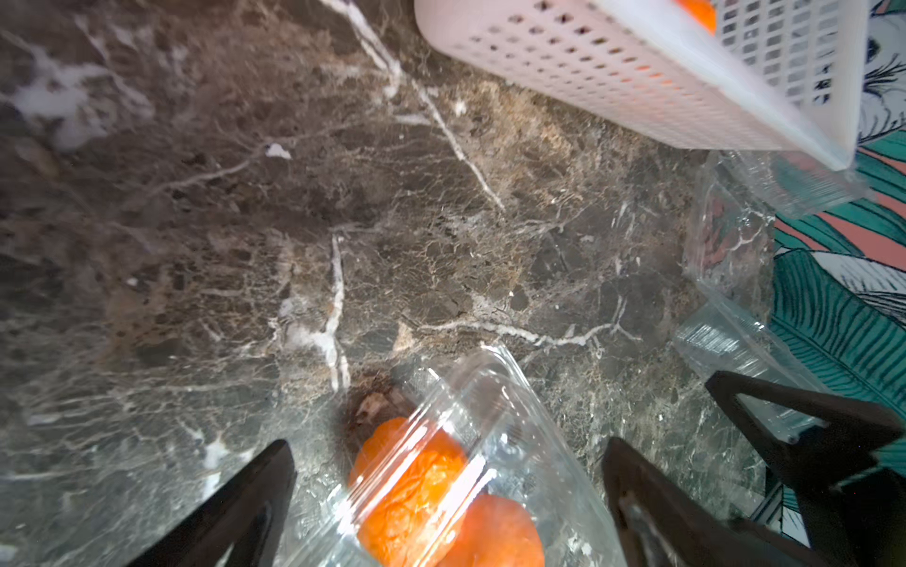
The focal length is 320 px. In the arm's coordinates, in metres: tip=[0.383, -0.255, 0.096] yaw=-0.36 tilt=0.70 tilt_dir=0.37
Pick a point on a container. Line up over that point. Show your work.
Container: at (494, 387)
Where the gripper would land: (363, 377)
Gap right in the image ≈ 0.086 m
Gap up in the image ≈ -0.022 m
Image right, in the arm's axes = (cos(yaw), sin(yaw)) = (cos(-0.36), sin(-0.36)) = (0.936, -0.352)
Image up, in the arm's axes = (-sin(yaw), cos(yaw)) = (0.352, 0.936)
Move = gap right × image right + gap up × image up = 0.086 × (0.936, -0.352) + (-0.022) × (0.352, 0.936) = (0.073, -0.051) m
Goal = tip + move = (0.383, -0.255) + (0.073, -0.051) = (0.456, -0.306) m
Distance to move = √(0.073² + (-0.051)²) = 0.089 m
Lined up before moving (within 0.02 m)? 0.089 ≥ 0.02, so no
